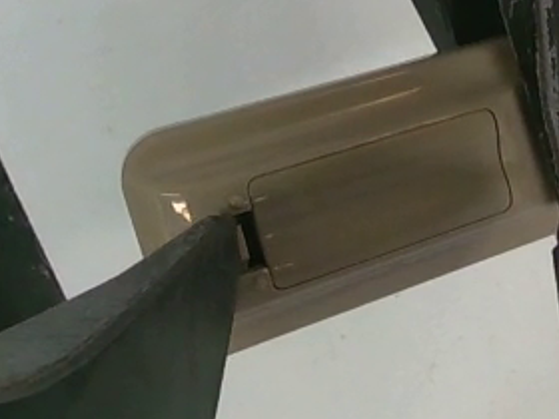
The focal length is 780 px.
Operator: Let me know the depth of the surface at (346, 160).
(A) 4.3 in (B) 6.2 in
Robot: B
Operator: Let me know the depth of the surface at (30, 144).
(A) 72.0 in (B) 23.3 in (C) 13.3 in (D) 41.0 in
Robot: C
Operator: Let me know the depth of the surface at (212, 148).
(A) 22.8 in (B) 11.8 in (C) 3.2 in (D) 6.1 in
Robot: D
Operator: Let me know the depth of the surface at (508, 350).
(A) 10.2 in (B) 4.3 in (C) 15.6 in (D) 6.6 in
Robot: C
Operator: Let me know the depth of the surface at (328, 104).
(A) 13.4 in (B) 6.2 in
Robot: B
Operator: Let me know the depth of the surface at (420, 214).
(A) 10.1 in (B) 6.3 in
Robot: B
